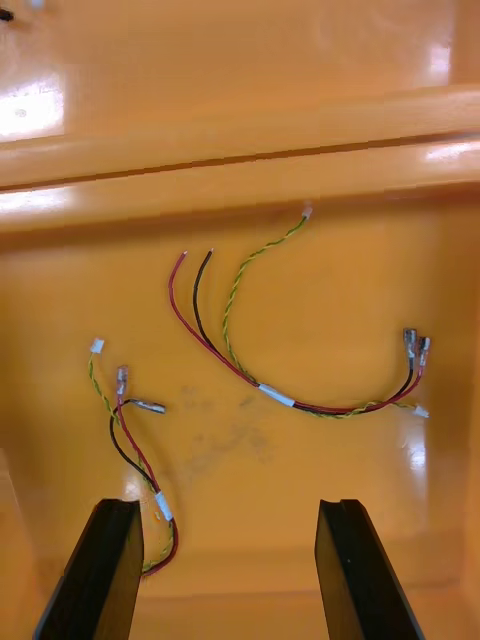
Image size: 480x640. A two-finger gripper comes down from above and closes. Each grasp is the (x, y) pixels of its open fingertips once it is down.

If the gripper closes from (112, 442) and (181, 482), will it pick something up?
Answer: No

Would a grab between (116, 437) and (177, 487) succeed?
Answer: No

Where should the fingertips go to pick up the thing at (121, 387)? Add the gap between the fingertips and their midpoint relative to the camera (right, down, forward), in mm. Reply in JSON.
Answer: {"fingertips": [[118, 484], [177, 441]], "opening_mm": 51, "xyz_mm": [-53, 91, 250]}

